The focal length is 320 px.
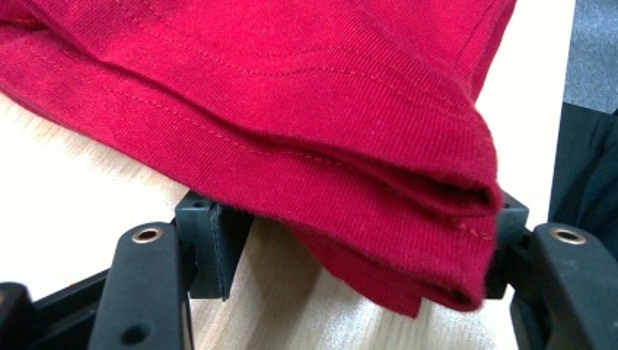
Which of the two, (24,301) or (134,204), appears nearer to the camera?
(24,301)

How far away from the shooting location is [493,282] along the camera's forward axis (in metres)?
0.08

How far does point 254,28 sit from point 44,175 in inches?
3.70

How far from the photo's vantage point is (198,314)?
0.10 metres

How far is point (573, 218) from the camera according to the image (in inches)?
7.68

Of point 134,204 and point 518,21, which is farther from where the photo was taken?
point 518,21

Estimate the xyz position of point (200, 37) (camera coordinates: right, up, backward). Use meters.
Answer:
(-0.033, 0.042, -0.097)

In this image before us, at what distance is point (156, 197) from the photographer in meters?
0.11

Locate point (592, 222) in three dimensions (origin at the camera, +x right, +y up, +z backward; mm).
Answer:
(167, -28, -184)

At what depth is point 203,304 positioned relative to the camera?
9.7 cm

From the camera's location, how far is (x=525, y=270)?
2.63 inches

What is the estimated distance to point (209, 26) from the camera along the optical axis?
10.0cm

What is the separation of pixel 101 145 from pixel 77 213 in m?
0.03

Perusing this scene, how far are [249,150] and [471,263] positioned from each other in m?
0.05

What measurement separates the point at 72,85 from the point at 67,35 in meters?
0.02

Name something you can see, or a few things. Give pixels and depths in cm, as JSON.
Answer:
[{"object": "red cloth", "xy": [292, 110], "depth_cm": 7.3}]

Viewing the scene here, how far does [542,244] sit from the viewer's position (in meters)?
0.06

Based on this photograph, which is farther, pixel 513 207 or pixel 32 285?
pixel 32 285
